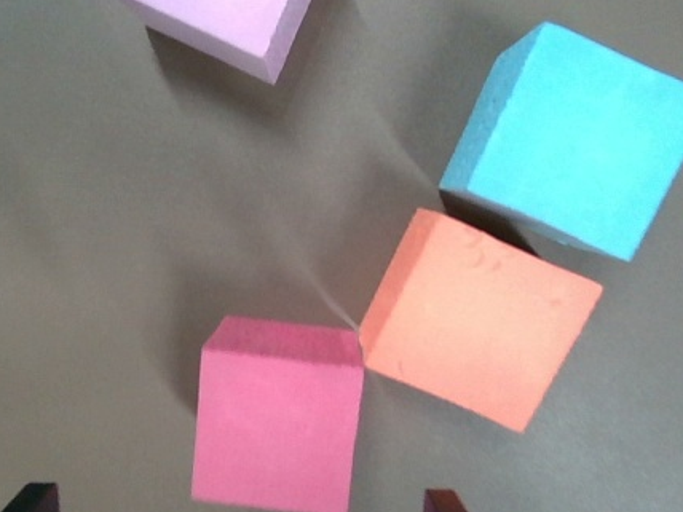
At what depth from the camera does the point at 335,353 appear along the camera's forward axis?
0.236 m

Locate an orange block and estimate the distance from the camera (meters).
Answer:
(477, 315), 0.219 meters

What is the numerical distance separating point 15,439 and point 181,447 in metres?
0.082

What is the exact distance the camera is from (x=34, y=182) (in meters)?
0.268

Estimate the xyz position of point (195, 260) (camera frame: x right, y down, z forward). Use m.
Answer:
(-0.066, 0.002, 0.274)

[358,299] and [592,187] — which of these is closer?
[592,187]

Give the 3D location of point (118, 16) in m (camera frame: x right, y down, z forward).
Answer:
(-0.096, -0.103, 0.261)

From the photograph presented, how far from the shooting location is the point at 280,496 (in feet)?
0.737

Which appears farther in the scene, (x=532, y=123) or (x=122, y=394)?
(x=122, y=394)

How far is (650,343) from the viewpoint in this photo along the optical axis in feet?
0.927

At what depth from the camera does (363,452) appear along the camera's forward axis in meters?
0.286

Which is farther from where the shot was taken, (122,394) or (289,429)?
(122,394)

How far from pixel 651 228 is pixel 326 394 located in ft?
0.526

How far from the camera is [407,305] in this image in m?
0.219

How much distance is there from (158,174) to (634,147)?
0.606ft

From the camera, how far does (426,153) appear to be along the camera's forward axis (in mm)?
271

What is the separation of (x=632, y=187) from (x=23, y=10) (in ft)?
0.828

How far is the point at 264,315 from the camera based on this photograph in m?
0.277

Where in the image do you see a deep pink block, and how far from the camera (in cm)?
(281, 413), 22.1 cm
